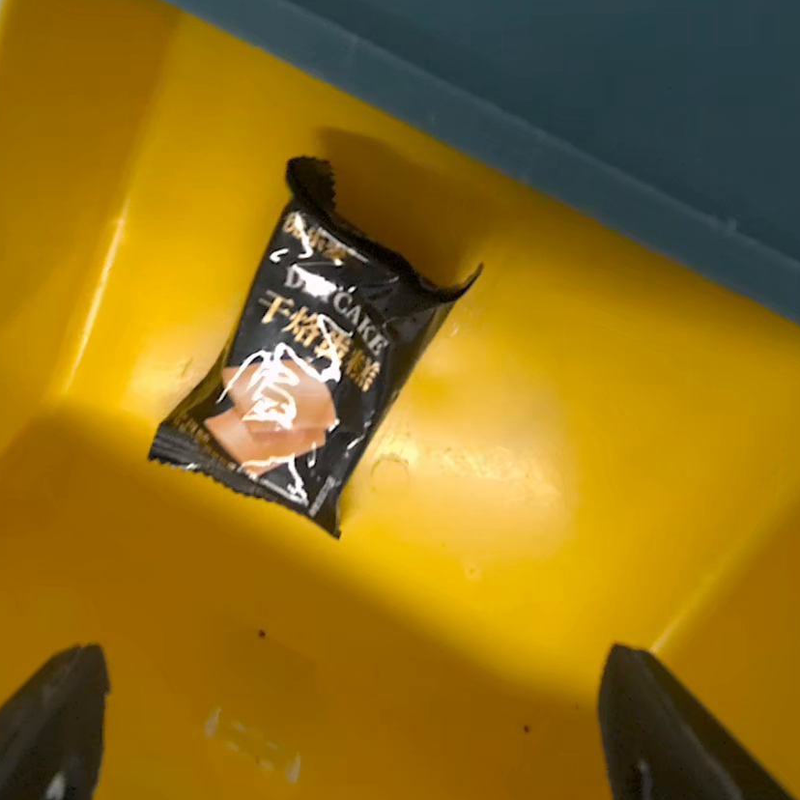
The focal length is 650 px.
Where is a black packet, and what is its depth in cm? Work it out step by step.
Pixel: (277, 421)
Opposite edges: (248, 495), (372, 240)
Span in pixels = √((372 − 248)² + (495 − 240)²) = 284 px
Physical span ≈ 7.3 cm
Depth = focal length × physical span / span in pixels = 650 × 7.3 / 284 = 16.7 cm
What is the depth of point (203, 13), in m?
0.09
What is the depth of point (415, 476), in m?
0.19
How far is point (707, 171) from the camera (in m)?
0.08
